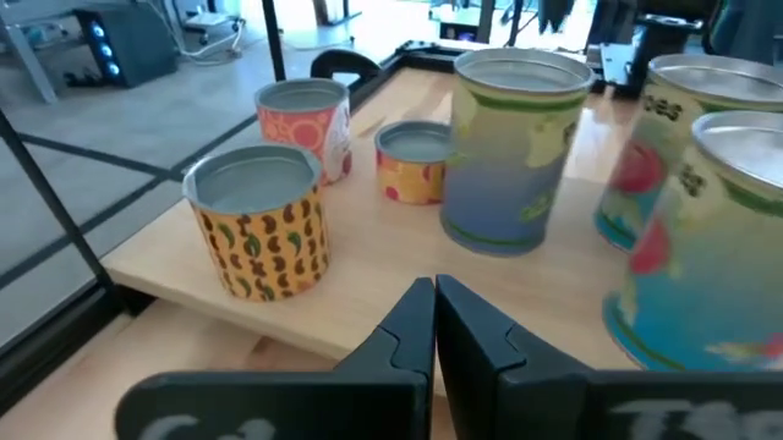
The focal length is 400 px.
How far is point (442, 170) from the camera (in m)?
0.259
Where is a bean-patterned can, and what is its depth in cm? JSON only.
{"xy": [257, 220], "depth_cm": 17.8}
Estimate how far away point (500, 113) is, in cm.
18.7
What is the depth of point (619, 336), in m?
0.184
